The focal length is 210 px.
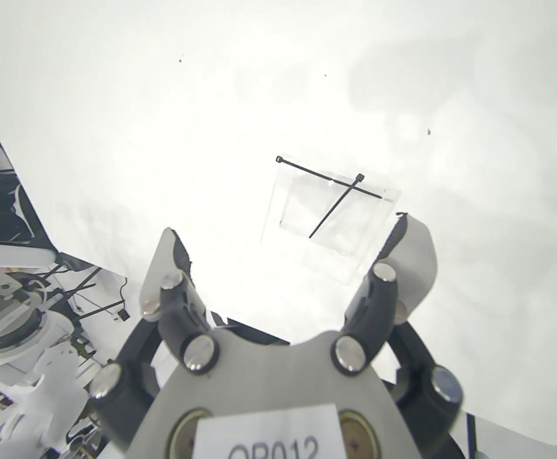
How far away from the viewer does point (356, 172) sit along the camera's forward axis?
0.18 m

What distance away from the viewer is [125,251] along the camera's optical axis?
0.39 metres

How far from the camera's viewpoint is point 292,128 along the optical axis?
184 mm

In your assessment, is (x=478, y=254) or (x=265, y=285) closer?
(x=478, y=254)

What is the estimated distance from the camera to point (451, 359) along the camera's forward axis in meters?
0.21

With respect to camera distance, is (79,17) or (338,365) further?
(79,17)

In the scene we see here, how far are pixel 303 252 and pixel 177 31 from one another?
0.26 meters

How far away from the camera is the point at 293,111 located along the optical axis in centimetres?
17.9

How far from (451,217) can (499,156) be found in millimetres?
51

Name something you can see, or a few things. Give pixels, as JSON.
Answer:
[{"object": "clear tray", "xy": [330, 255]}, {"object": "crossed zip ties", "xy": [350, 187]}]

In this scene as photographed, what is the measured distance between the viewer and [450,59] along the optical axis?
13.1 cm

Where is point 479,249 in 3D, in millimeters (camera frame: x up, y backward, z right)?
(-26, -163, 165)

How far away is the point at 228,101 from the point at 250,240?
15.8 centimetres

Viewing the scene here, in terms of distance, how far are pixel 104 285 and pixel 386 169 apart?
3.17 metres

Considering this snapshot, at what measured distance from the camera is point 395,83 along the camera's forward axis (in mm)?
146

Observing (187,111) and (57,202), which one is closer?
(187,111)

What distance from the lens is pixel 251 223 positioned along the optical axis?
0.24 meters

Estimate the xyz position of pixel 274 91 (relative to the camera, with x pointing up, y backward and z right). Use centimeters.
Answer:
(11.6, -17.8, -0.6)
